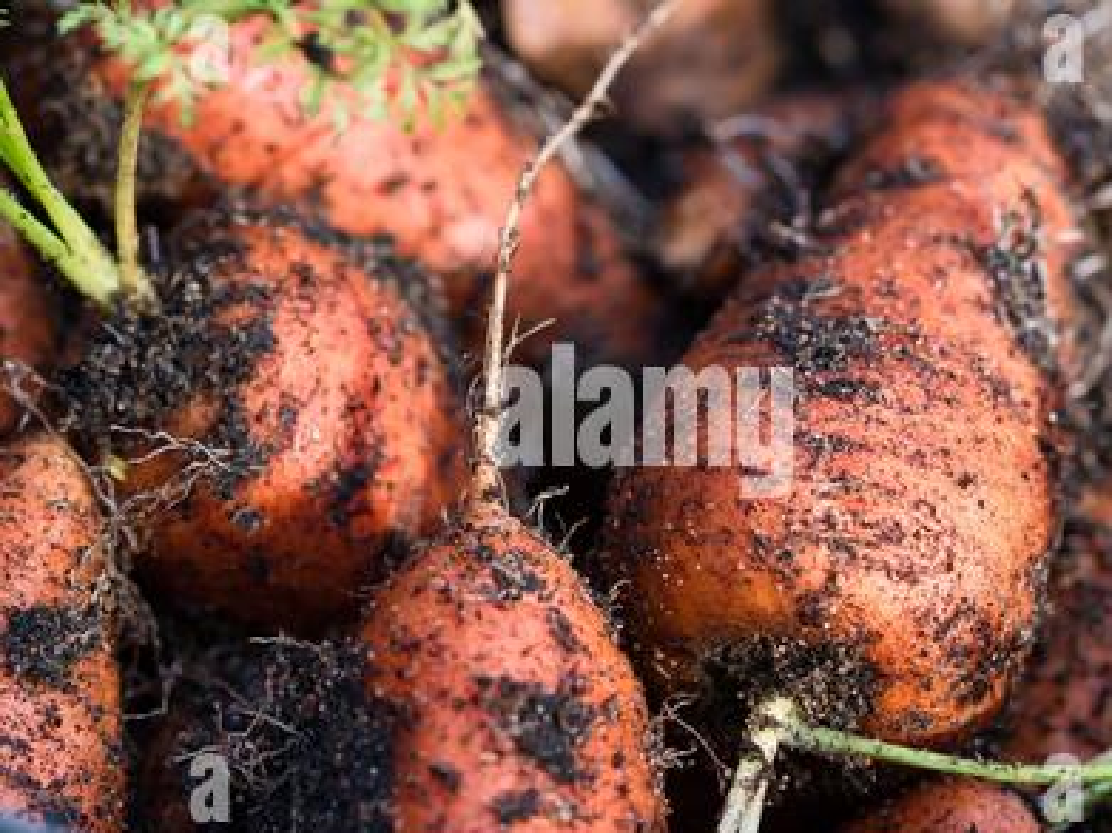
### width of the carrot at (x=880, y=442)?
Options: 5.0 inches | 2.3 inches
2.3 inches

